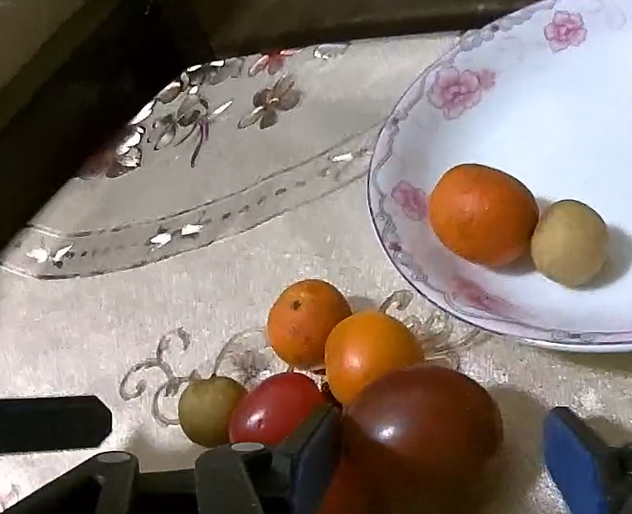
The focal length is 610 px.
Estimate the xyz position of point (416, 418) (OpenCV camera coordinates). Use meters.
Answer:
(0.023, 0.038, 0.141)

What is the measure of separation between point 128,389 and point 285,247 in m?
0.096

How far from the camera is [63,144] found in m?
0.429

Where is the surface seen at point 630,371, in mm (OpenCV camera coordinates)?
(91, 34, 159)

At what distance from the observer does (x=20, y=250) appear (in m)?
0.372

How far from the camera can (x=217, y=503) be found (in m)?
0.079

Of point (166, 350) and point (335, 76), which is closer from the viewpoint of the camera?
point (166, 350)

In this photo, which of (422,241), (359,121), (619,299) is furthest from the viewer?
(359,121)

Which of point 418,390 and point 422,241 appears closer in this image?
point 418,390

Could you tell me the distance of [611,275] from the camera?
176mm

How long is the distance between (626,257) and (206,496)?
15.3 cm

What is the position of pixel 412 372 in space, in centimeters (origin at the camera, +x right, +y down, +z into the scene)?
(2.3, 2.8, 14.7)

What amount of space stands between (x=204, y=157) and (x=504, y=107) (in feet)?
0.598

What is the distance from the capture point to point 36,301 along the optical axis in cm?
34.1

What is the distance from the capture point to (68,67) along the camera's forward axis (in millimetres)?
430

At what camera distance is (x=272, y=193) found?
0.302 m

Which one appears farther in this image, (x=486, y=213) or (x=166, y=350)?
(x=166, y=350)

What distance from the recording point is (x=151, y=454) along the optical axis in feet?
0.759

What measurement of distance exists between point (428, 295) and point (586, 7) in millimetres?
162

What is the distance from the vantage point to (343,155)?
11.56 inches

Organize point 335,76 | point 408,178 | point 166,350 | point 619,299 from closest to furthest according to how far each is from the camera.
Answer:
1. point 619,299
2. point 408,178
3. point 166,350
4. point 335,76

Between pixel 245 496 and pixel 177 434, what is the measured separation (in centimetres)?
16.1

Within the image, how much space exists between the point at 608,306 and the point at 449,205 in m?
0.059
